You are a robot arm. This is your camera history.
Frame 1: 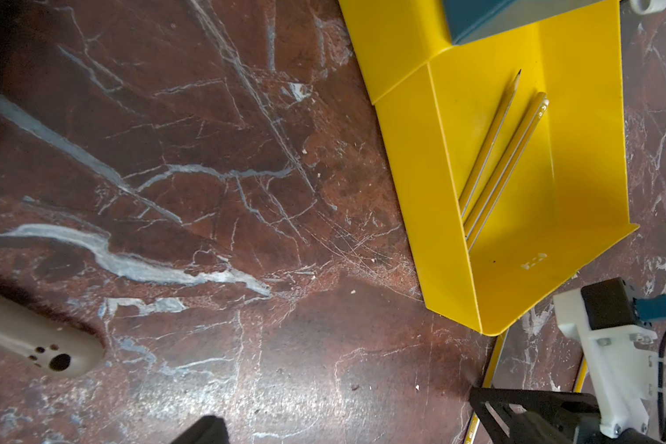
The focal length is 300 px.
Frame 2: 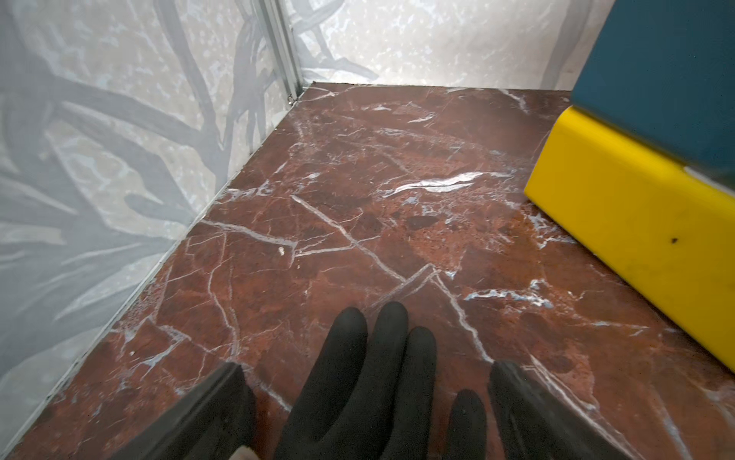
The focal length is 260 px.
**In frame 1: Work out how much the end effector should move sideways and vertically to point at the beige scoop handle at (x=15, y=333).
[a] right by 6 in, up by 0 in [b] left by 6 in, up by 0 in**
[b] left by 6 in, up by 0 in

